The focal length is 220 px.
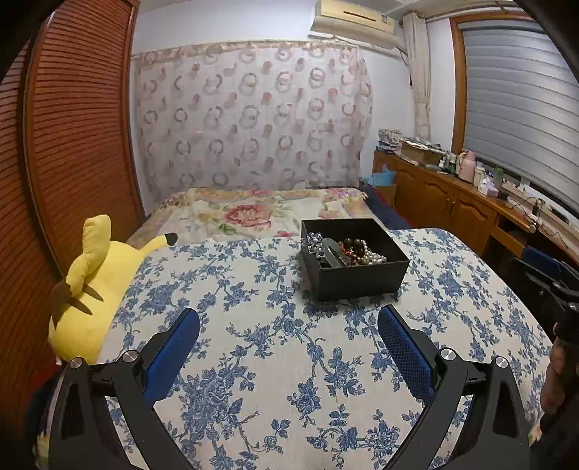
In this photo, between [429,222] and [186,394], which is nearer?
[186,394]

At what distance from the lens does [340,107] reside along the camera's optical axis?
1797mm

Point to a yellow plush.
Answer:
(96,278)

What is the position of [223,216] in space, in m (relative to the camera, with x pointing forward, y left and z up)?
(1.146, 0.353, 0.161)

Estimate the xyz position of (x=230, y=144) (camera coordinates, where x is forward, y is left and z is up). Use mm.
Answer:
(1849, 542, 940)

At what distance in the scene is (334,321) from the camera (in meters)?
0.25

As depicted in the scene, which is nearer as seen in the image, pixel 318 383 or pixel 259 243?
pixel 318 383

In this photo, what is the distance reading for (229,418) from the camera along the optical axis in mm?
151

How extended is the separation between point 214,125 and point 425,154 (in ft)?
6.01

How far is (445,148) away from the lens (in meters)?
1.55

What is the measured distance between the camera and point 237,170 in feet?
6.55

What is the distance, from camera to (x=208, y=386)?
177 mm

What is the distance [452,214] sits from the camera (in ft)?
4.05

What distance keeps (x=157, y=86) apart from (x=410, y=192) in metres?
2.48

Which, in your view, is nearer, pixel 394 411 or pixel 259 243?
pixel 394 411

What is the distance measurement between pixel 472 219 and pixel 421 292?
1262 mm

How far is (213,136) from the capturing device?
1.77 m

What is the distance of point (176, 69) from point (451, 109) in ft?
8.26
